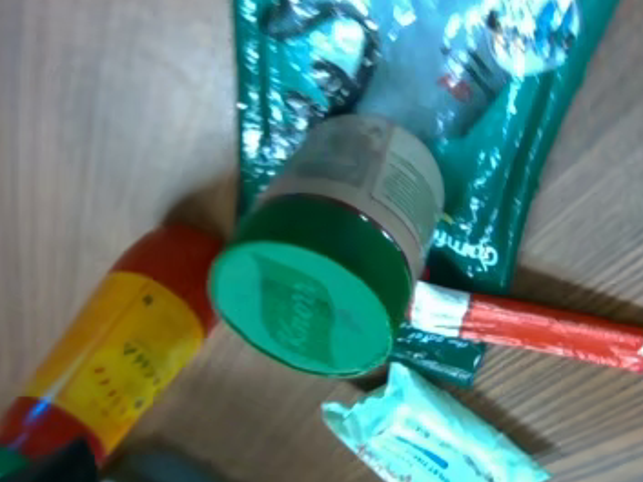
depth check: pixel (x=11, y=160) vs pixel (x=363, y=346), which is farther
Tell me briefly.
Pixel (x=11, y=160).

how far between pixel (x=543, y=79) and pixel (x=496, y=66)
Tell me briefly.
Just about 0.7 inches.

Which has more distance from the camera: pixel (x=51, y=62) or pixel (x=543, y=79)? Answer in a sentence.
Pixel (x=51, y=62) is more distant.

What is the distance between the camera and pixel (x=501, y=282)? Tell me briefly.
Looks like 10.3 inches.

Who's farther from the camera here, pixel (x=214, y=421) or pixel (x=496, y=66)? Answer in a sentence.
Pixel (x=214, y=421) is farther.

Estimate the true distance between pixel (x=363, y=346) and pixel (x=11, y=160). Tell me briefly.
approx 10.1 inches

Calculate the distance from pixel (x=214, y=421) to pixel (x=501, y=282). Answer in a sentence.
The distance is about 11.6 inches.

